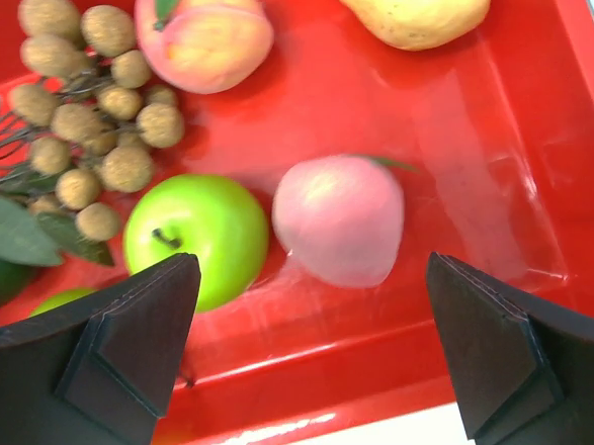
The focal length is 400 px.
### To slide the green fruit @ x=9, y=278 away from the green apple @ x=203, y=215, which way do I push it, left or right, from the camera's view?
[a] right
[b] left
b

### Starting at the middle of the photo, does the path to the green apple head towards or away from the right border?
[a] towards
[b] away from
b

